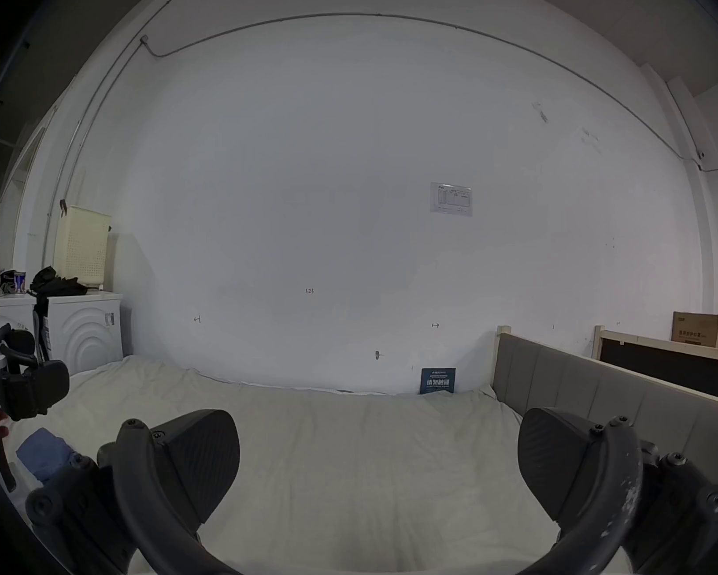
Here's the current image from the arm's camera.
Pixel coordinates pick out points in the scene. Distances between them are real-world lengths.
How far off is the spot at column 386, row 381 from the spot at column 360, row 355? Roughly is fine.
18 cm
depth of the spot at column 360, row 355
Roughly is fine.
117 cm
Can you tell how far the spot at column 333, row 289 is from the camera? Roughly is fine.
118 cm
Is the spot at column 398, row 454 nearer to the point the photo was taken from than the spot at column 185, row 313? Yes or no?
yes
How far is the spot at column 568, row 128 from where the picture was taken? Roughly is fine.
114 cm
